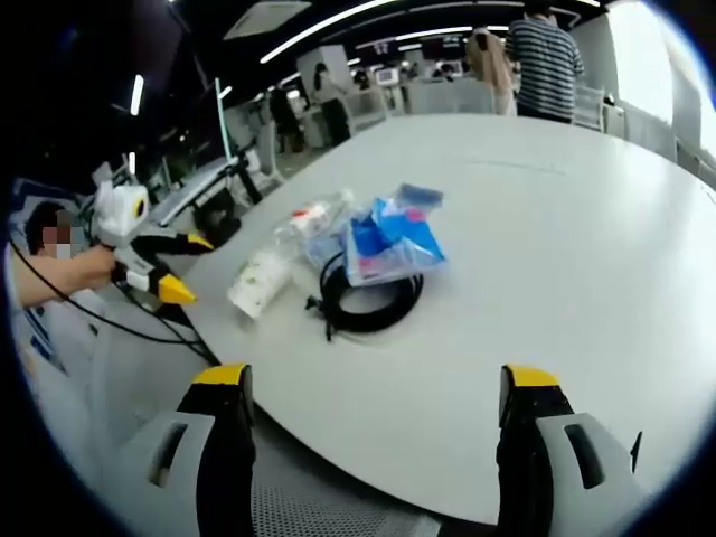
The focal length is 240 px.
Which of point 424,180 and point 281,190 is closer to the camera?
point 424,180

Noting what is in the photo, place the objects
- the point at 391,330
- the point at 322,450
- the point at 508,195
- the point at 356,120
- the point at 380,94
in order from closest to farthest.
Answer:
the point at 322,450 < the point at 391,330 < the point at 508,195 < the point at 380,94 < the point at 356,120

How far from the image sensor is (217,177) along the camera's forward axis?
47.2cm

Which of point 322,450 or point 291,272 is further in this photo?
point 291,272

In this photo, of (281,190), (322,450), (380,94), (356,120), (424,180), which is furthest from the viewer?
(356,120)

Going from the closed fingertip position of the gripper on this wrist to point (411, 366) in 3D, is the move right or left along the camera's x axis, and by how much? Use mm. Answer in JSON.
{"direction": "right", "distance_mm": 24}

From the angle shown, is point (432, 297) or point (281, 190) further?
point (281, 190)

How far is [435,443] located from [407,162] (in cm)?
54.2

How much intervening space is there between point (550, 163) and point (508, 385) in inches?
21.42

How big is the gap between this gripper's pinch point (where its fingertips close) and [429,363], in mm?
84

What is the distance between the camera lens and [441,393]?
169 millimetres

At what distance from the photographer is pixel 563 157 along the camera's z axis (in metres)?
0.41

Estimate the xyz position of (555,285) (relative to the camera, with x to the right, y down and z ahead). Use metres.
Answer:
(0.203, 0.028, 0.204)

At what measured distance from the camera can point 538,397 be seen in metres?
0.06

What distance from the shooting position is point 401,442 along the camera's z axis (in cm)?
14.6

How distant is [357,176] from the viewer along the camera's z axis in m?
0.54

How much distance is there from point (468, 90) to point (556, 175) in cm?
82.6

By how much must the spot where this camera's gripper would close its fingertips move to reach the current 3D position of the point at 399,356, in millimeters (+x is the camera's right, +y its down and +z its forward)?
(15, 33, 77)

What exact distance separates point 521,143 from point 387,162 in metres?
0.39

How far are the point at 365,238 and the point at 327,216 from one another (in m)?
0.12

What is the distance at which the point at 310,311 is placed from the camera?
272 millimetres

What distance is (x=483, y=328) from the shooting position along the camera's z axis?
20.1 centimetres

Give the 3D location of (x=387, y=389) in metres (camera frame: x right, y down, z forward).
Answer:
(0.014, 0.112, 0.183)

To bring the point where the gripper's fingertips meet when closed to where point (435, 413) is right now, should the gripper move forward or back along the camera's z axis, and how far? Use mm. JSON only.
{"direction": "forward", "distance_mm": 30}

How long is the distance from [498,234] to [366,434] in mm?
280

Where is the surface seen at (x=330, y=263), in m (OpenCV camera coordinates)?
(-0.048, 0.004, 0.275)

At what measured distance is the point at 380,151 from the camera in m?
0.65
